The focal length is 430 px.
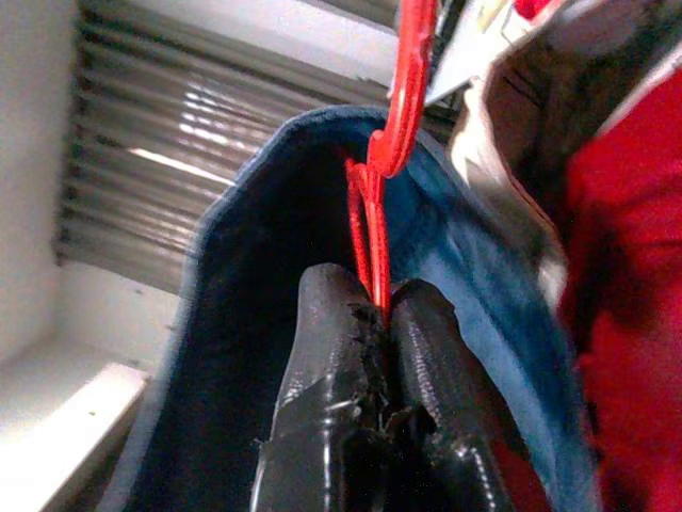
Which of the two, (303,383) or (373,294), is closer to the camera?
(303,383)

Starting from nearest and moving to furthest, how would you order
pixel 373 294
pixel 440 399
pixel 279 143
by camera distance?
pixel 440 399 < pixel 373 294 < pixel 279 143

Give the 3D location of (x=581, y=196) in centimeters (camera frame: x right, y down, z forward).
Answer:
(11.0, -2.7, 20.0)

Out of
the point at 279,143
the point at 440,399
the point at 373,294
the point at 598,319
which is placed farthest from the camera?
the point at 598,319

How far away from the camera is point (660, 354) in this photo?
0.152m

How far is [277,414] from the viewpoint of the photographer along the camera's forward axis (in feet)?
0.201

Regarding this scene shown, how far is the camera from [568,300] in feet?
0.652

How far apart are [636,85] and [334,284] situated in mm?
201

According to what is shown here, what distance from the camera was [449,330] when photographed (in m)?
0.071

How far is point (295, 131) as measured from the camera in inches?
5.39

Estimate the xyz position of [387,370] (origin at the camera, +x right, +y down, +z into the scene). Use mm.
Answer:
(7, 18, 67)

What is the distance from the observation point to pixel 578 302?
7.69 inches

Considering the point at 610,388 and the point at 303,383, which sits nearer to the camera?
the point at 303,383

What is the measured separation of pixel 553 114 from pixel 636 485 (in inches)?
6.77

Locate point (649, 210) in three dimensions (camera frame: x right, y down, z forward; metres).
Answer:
(0.119, -0.017, 0.168)

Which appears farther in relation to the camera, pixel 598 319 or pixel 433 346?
pixel 598 319

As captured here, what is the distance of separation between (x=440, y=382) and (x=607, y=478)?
0.464 ft

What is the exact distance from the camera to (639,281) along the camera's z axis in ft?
0.553

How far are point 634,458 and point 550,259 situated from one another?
3.30 inches

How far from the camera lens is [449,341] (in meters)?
0.068

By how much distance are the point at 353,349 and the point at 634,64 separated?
21.5 cm

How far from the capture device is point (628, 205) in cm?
17.6
